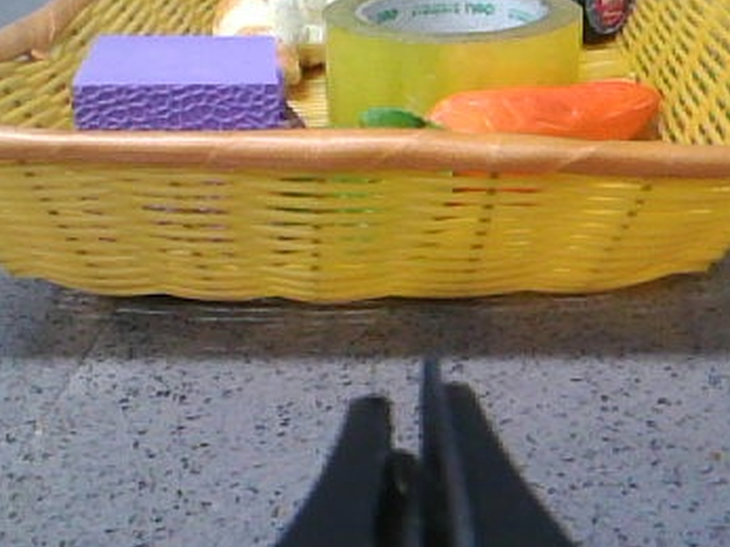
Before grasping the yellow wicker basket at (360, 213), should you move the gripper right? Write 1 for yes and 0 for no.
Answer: 0
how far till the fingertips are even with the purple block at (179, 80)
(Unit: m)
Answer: 0.200 m along the approach axis.
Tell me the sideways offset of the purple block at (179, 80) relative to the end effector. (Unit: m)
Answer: My estimate is 0.068 m to the left.
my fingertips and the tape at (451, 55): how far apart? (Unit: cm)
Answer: 28.8 cm.
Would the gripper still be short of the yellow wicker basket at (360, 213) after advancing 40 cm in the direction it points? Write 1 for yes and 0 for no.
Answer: 0
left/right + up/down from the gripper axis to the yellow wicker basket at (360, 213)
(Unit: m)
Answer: You'd move 0.013 m to the left and 0.034 m down.
